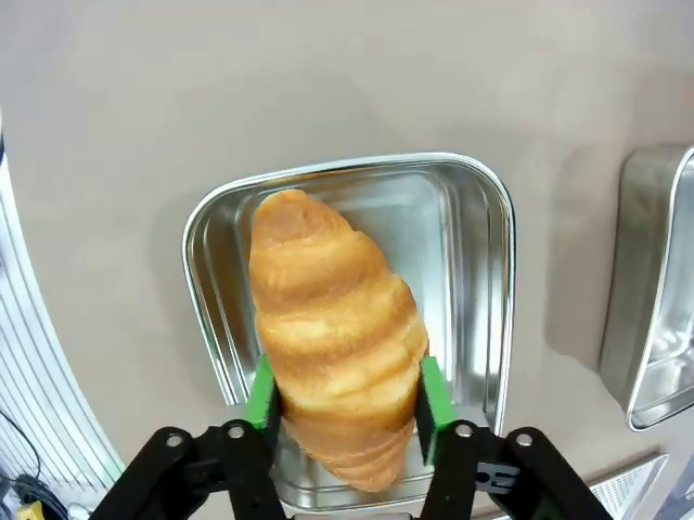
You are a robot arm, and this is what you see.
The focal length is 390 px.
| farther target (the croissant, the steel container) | The steel container. |
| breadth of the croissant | 52mm. |
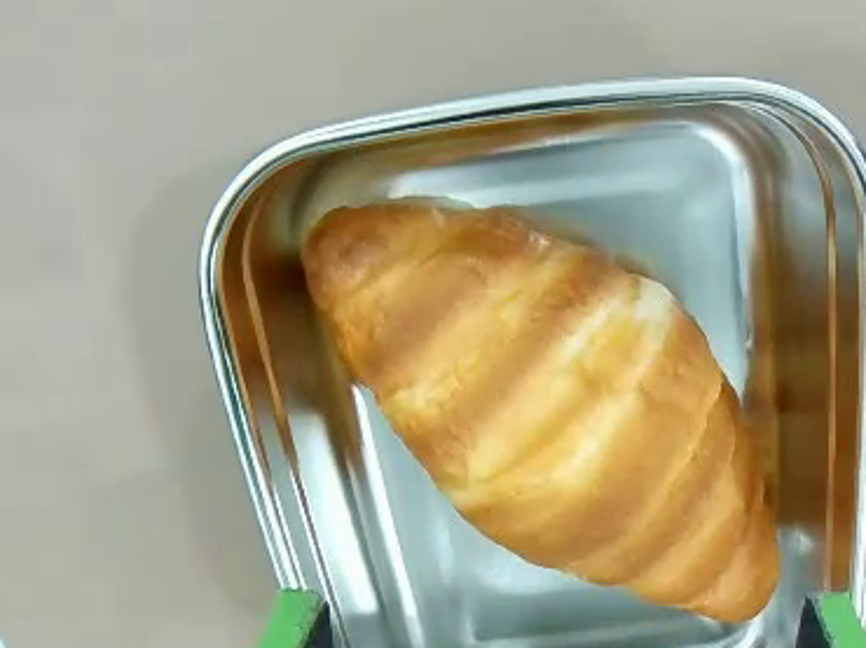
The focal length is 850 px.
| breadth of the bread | 66mm. |
